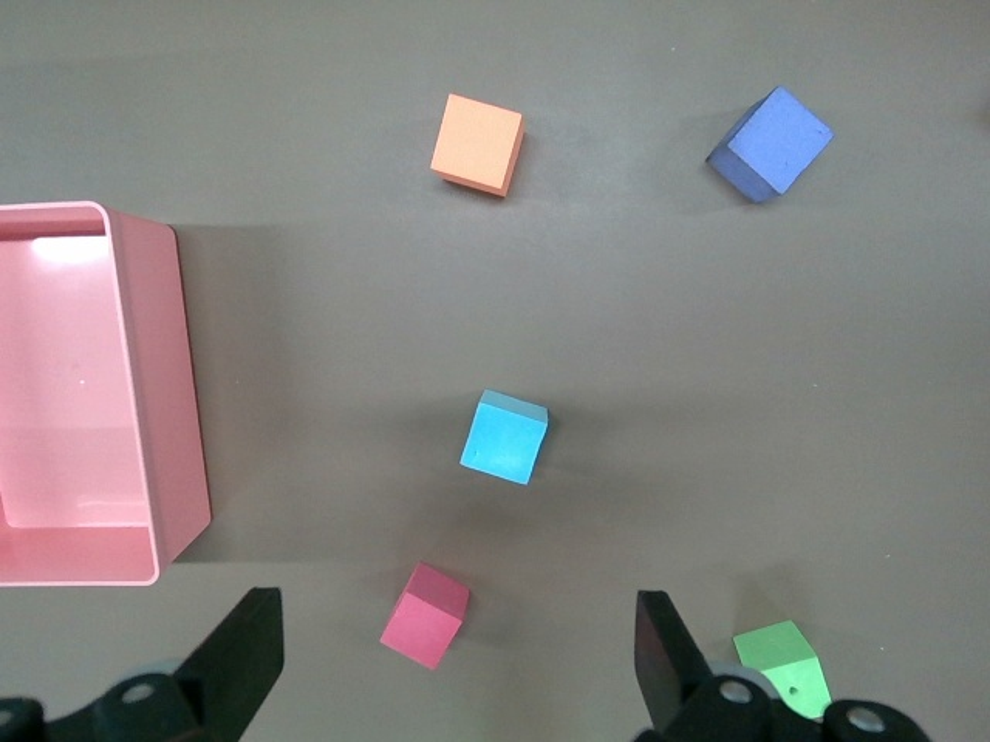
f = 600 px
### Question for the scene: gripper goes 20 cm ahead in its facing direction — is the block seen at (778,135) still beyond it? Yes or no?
Yes.

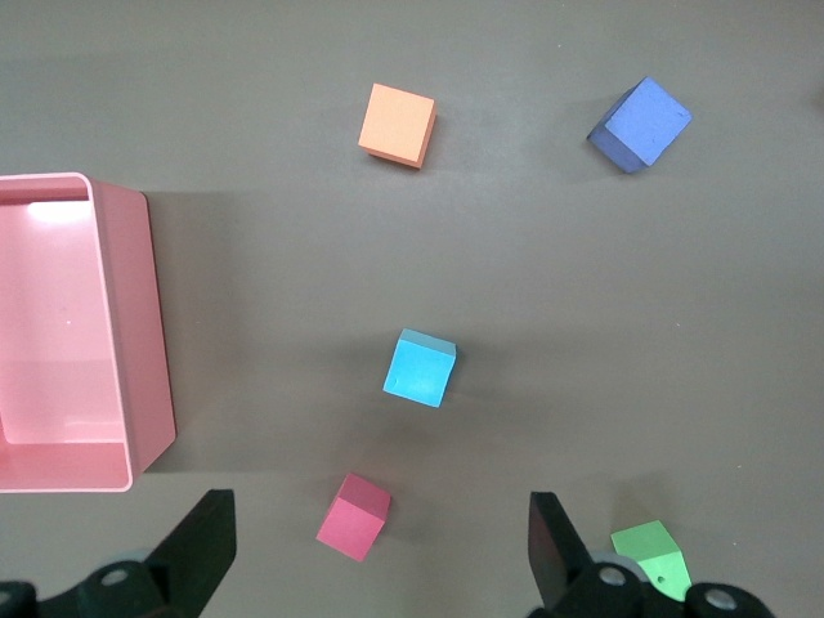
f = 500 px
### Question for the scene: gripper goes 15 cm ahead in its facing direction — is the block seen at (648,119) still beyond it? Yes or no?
Yes.

